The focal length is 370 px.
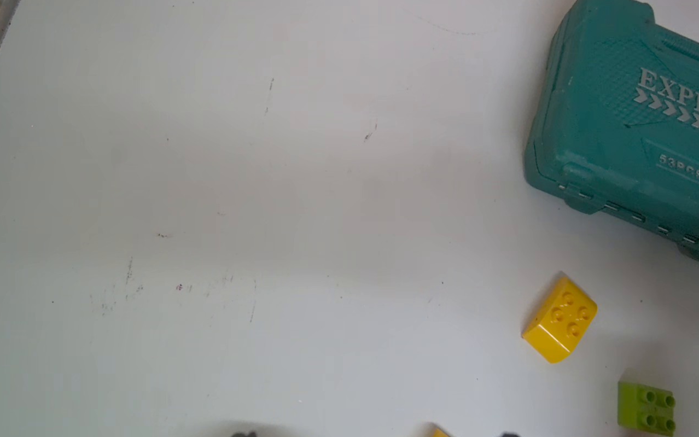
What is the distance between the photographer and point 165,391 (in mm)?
260

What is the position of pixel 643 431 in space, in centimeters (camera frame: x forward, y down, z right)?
(26.4, 15.9, 23.6)

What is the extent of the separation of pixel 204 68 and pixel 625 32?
14.79 inches

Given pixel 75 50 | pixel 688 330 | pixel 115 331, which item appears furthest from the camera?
pixel 75 50

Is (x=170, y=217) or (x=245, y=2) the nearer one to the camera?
(x=170, y=217)

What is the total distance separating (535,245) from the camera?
1.012ft

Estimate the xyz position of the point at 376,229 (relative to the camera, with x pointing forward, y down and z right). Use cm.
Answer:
(30.5, 1.0, 2.4)

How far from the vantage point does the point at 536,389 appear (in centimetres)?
27.1

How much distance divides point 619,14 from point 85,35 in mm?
472

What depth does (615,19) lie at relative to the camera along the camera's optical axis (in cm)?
32.4

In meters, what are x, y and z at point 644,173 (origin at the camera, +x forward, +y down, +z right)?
(0.277, -0.033, 0.235)

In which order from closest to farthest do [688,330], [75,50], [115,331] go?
[115,331] → [688,330] → [75,50]

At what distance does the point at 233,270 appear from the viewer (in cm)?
28.9

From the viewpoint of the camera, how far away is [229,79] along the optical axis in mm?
342

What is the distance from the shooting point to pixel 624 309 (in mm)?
294

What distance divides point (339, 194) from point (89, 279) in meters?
0.195

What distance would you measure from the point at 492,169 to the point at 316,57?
189 millimetres

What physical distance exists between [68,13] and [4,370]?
0.280m

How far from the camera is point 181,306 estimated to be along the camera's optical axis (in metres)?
0.279

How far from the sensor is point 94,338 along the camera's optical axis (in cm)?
26.9

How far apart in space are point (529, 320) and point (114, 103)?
384 millimetres

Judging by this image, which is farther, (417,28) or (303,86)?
(417,28)

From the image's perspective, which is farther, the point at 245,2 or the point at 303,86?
the point at 245,2
